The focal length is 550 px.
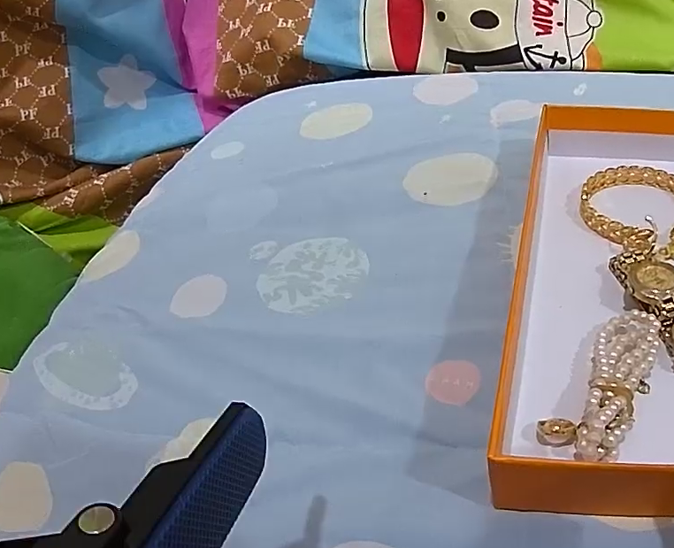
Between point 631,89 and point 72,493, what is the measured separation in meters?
0.397

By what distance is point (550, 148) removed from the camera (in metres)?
0.270

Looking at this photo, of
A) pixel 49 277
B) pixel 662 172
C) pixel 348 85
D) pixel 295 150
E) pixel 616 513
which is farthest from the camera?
pixel 49 277

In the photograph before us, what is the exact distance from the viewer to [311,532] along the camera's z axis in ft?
0.505

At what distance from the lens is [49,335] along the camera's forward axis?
0.849 feet

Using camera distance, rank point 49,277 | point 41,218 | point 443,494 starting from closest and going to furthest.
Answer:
point 443,494, point 49,277, point 41,218

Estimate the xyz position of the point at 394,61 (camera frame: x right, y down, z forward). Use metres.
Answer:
(0.046, -0.187, 0.454)

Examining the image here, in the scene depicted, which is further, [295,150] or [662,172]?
[295,150]

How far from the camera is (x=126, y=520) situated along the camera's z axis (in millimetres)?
72

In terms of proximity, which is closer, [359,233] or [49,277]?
[359,233]

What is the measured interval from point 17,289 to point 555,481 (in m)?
0.446

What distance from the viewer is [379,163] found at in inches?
12.11

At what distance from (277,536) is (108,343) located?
0.132 meters

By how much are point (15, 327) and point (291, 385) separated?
13.12 inches

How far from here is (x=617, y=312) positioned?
0.184m

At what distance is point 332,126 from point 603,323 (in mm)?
236

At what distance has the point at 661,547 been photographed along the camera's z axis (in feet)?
0.386

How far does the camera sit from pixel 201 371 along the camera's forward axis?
8.52 inches

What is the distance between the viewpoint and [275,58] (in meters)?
0.486

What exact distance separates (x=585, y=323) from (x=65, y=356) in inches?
9.24

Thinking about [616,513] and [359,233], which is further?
[359,233]

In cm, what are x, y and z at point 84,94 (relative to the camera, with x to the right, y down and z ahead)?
(-26.8, -17.3, 49.5)

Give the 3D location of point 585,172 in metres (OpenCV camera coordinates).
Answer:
(0.126, -0.053, 0.255)
